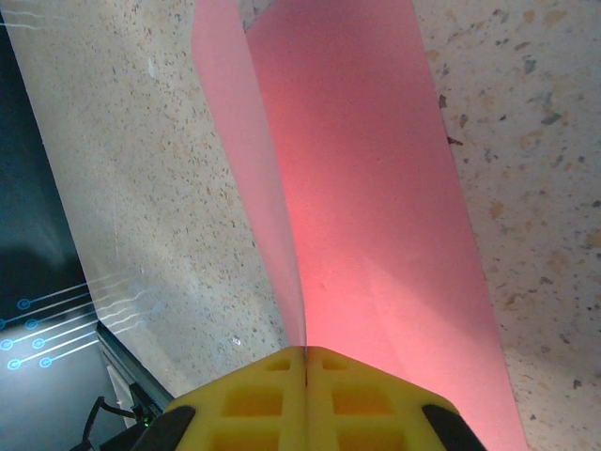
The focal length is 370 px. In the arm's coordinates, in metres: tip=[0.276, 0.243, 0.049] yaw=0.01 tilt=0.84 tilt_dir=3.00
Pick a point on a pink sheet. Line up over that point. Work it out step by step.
Pink sheet: at (397, 301)
Going straight down, the gripper lands at: (398, 307)
Offset right in the picture ≈ 0.000 m
Offset up in the picture ≈ 0.002 m
Picture right, in the arm's axes = (cos(yaw), sin(yaw)) = (cos(0.01), sin(0.01)) = (1.000, 0.010)
Picture up, in the arm's axes = (-sin(yaw), cos(yaw)) = (-0.010, 1.000)
Move = offset right · picture right + offset up · picture up = 0.000 · (1.000, 0.010) + 0.002 · (-0.010, 1.000) = (0.000, 0.002) m
Target = tip + move = (0.276, 0.243) + (0.000, 0.002) = (0.276, 0.245) m
Distance to move = √(0.000² + 0.002²) = 0.002 m
Lined up before the move (within 0.02 m)? 0.002 < 0.02, so yes
